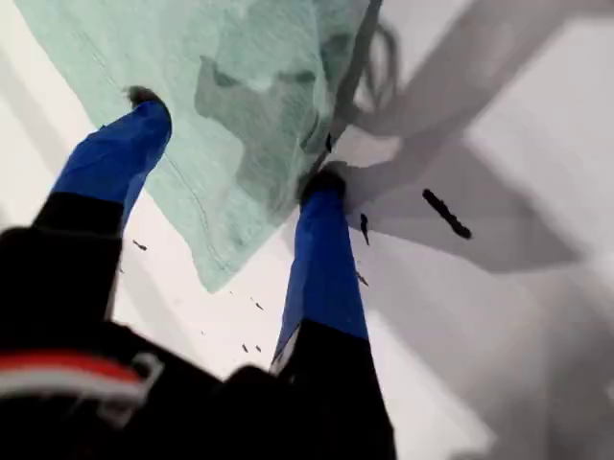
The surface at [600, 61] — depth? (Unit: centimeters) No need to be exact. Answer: Somewhere near 8 centimeters.
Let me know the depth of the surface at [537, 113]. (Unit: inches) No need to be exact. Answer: It's about 4 inches away.
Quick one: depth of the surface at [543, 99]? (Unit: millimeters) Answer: Maybe 91 millimeters.
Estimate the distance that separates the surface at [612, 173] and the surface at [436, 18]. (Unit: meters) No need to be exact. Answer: 0.05 meters
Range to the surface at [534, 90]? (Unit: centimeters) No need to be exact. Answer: Maybe 9 centimeters.
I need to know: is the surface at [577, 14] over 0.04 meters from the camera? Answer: yes
